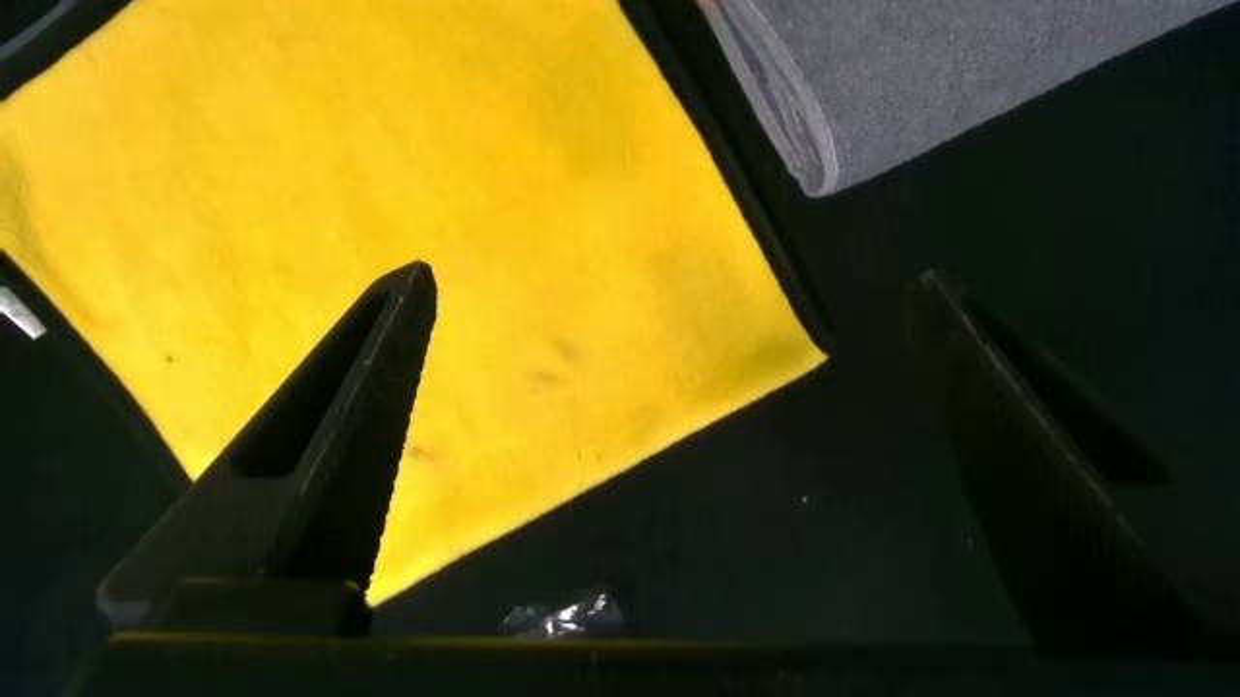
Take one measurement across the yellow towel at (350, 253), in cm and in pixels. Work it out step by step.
Actual size ≈ 27.4 cm
Edge pixels: (124, 381), (661, 79)
Size in pixels = √((661 − 124)² + (381 − 79)²) = 616 px
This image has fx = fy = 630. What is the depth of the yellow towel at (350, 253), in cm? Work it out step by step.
Depth = focal length × actual size ÷ size in pixels = 630 × 27.4 ÷ 616 = 28.0 cm
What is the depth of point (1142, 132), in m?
0.248
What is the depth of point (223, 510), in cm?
7.2
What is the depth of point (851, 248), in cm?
25.9
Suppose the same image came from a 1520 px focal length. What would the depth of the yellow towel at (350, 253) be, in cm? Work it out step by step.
Depth = focal length × actual size ÷ size in pixels = 1520 × 27.4 ÷ 616 = 67.6 cm
